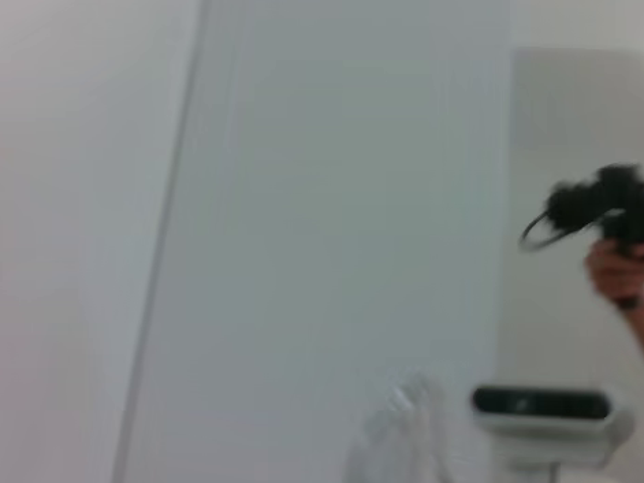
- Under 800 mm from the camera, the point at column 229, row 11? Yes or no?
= no
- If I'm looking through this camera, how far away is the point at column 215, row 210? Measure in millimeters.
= 993
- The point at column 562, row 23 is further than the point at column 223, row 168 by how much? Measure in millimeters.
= 1010
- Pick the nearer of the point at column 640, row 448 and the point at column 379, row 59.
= point at column 379, row 59
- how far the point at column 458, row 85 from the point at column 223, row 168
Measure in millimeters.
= 299
